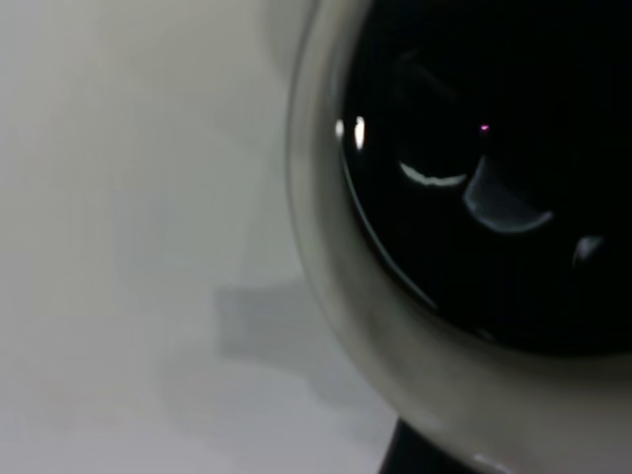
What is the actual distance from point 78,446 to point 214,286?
82 mm

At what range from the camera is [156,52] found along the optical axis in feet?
0.529

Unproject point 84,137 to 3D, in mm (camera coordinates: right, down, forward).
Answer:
(-69, -31, 176)

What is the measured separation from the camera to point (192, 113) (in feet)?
0.542

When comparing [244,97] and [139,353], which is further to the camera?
[139,353]

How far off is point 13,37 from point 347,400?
14.4cm

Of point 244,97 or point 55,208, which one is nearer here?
point 244,97

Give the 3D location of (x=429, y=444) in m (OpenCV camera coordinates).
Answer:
(0.015, 0.029, 0.087)

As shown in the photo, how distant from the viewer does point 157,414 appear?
0.664ft

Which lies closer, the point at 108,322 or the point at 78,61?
the point at 78,61

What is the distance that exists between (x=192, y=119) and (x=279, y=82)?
2.6cm

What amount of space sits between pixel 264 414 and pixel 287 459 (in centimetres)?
1.9

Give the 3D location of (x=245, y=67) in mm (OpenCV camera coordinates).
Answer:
(-20, -46, 159)

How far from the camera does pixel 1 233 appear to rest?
0.191m

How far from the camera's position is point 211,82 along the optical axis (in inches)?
6.36

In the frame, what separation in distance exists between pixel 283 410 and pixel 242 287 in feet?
0.144

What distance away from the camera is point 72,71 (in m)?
0.170

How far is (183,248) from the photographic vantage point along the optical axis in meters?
0.180

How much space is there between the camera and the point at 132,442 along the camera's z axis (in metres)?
0.208

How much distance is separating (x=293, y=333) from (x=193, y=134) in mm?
66

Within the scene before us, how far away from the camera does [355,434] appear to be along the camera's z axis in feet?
0.640
